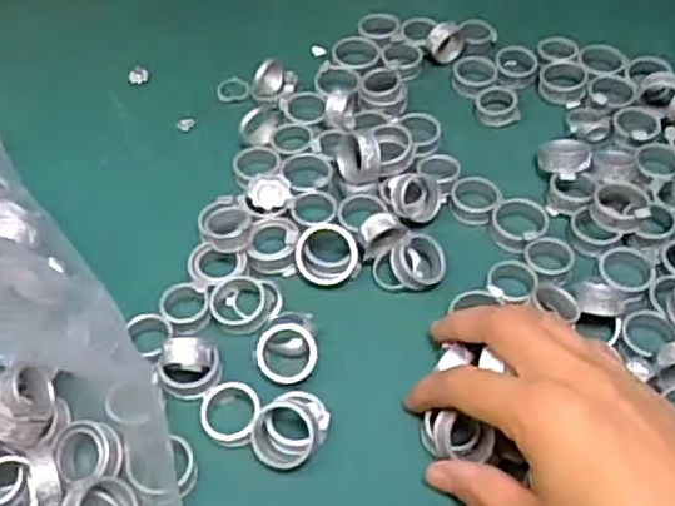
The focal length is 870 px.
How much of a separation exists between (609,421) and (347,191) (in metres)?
0.189

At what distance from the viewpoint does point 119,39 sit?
0.530 meters

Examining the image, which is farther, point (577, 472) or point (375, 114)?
point (375, 114)

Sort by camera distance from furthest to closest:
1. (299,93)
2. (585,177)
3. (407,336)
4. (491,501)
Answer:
(299,93)
(585,177)
(407,336)
(491,501)

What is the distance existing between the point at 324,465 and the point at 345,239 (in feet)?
0.351

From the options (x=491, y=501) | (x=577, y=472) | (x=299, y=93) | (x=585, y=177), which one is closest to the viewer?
(x=577, y=472)

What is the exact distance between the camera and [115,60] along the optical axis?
510 millimetres

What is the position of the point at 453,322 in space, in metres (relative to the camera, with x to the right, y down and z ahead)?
(0.047, 0.028, 0.353)

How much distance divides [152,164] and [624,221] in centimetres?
23.7

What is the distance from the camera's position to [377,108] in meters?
0.464

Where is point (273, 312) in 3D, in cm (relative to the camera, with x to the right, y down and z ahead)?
(-2.8, 2.6, 38.6)

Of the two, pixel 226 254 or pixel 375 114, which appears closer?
pixel 226 254

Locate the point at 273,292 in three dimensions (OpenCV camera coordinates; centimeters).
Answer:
(-2.9, 1.8, 39.0)

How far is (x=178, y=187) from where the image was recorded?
446mm

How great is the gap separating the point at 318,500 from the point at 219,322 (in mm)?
95

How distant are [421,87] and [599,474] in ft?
0.880

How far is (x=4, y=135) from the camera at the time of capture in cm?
45.9

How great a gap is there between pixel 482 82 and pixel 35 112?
246mm

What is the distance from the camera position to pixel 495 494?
30.7 cm

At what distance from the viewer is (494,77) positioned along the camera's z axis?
485mm

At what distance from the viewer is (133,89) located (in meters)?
0.489

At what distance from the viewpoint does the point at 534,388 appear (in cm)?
29.2

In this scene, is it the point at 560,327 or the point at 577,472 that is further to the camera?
the point at 560,327
